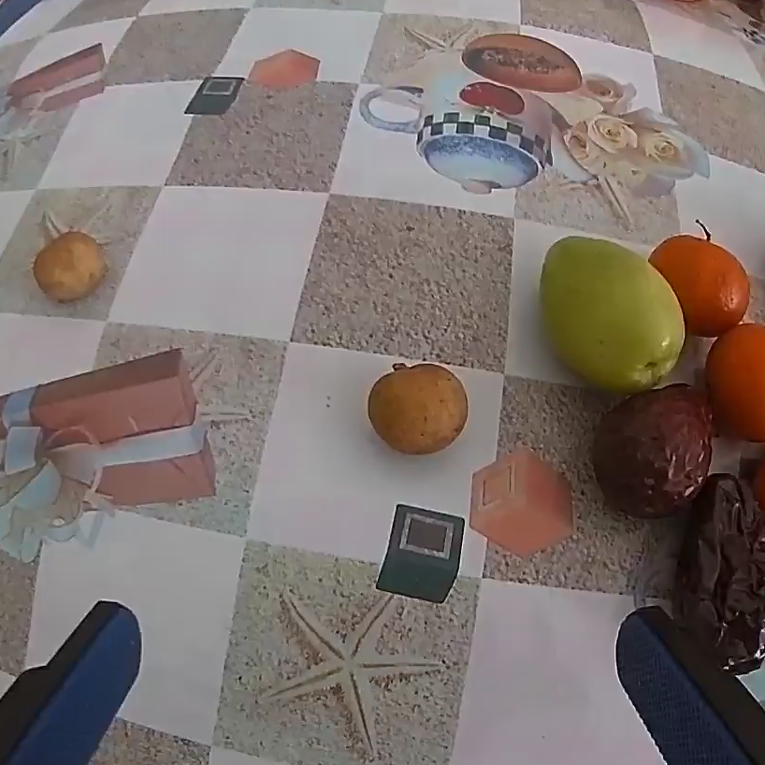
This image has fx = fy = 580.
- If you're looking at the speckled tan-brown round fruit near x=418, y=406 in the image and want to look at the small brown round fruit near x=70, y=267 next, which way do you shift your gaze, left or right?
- left
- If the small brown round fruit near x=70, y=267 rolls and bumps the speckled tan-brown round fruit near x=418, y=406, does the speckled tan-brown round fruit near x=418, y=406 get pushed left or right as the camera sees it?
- right
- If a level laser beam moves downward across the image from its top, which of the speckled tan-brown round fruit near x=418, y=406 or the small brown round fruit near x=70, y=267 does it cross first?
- the small brown round fruit
